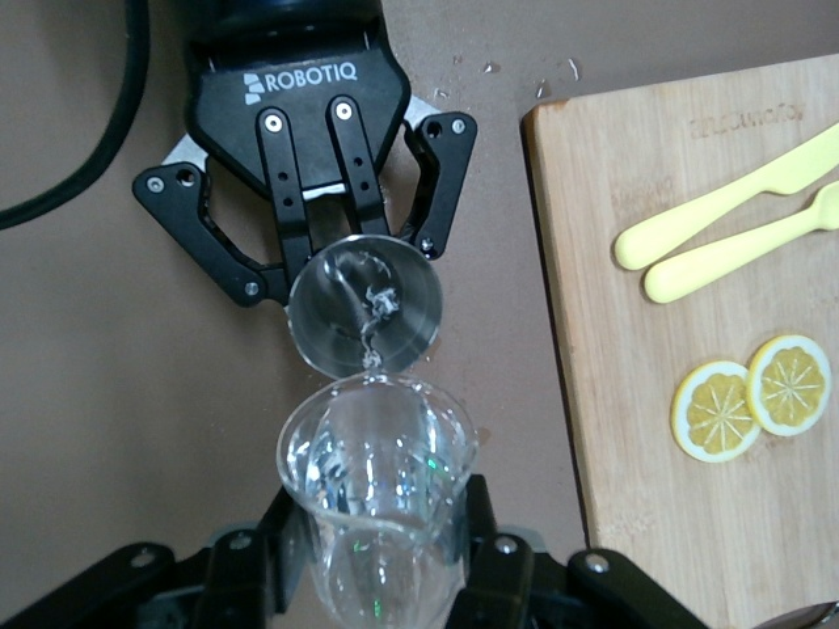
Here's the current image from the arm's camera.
the metal cup range from camera: 6.3 inches
width across the metal cup: 1.9 inches
